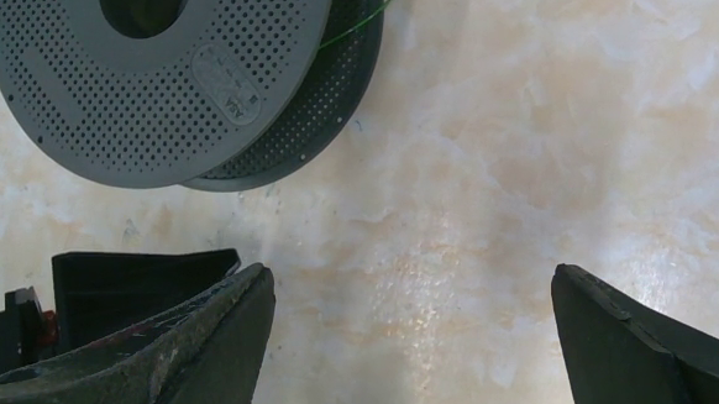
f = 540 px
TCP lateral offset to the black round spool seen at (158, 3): left: 14.7 centimetres
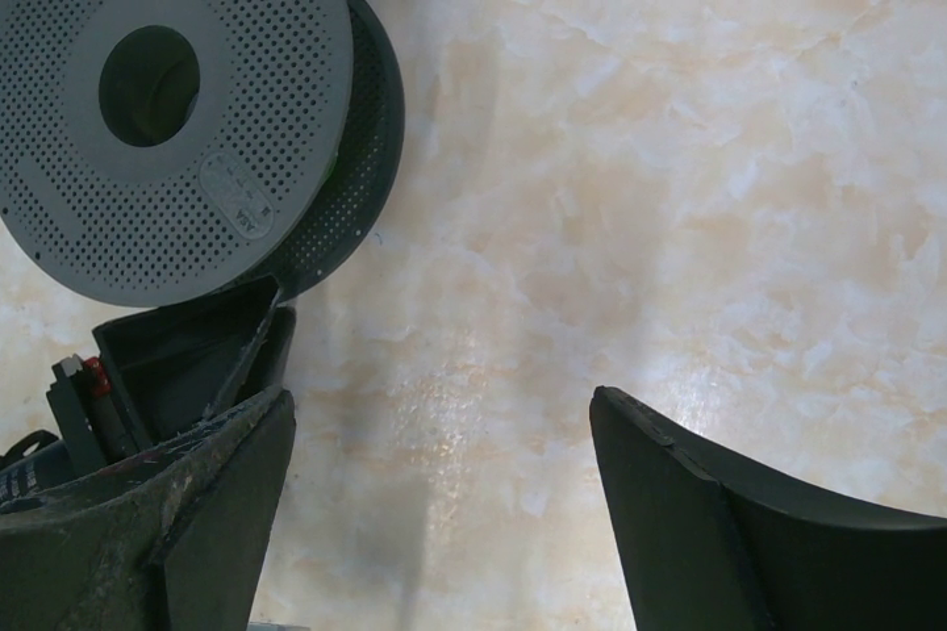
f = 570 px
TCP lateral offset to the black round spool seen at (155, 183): left: 13.1 centimetres
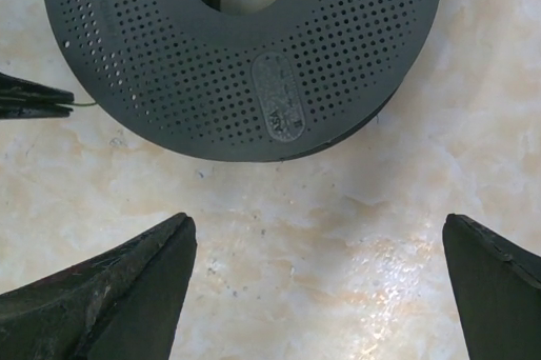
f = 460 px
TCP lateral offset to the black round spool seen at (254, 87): left: 3.4 centimetres
